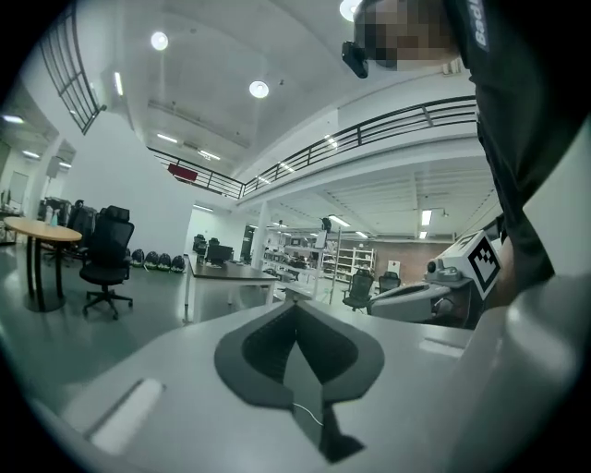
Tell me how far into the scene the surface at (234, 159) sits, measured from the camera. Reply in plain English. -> Measured from the camera, the surface at (234, 159) is 18.5 ft away.
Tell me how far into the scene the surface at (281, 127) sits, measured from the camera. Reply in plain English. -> Measured from the camera, the surface at (281, 127) is 13.2 ft away.
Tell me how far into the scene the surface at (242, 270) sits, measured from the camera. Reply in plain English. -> Measured from the camera, the surface at (242, 270) is 5.4 ft away.
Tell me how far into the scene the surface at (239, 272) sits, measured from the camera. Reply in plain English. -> Measured from the camera, the surface at (239, 272) is 4.8 ft away.
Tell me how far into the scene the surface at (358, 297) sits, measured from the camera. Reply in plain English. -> Measured from the camera, the surface at (358, 297) is 9.7 ft away.
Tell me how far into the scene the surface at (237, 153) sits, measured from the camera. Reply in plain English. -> Measured from the camera, the surface at (237, 153) is 18.2 ft away.
